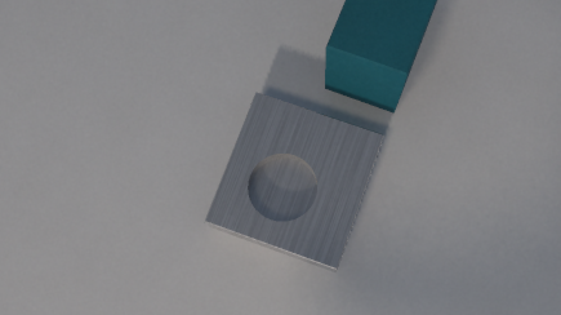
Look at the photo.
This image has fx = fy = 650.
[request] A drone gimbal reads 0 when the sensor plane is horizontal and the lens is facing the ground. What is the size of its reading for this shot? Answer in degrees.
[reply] approx. 16 degrees
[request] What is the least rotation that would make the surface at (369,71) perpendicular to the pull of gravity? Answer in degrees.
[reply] approx. 90 degrees
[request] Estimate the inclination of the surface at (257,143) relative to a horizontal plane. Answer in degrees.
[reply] approx. 0 degrees
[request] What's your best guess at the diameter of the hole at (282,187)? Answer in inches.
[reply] approx. 1.2 in
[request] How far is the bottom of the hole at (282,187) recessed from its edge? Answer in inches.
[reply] approx. 0.3 in
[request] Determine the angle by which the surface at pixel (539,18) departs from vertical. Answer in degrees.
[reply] approx. 90 degrees
